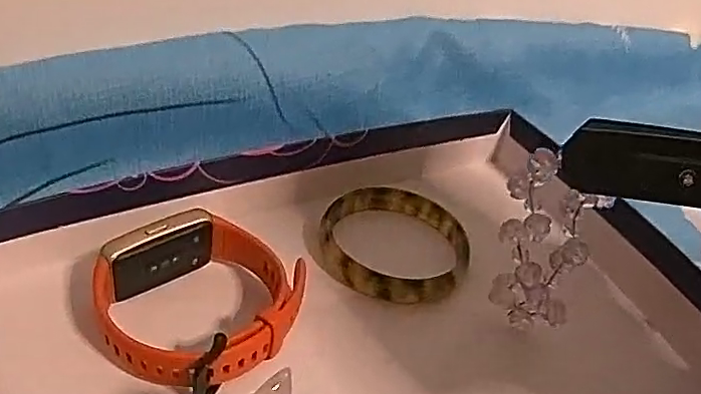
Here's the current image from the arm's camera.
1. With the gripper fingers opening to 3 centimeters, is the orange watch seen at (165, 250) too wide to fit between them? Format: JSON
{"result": true}
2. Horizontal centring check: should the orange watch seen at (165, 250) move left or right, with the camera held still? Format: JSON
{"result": "right"}
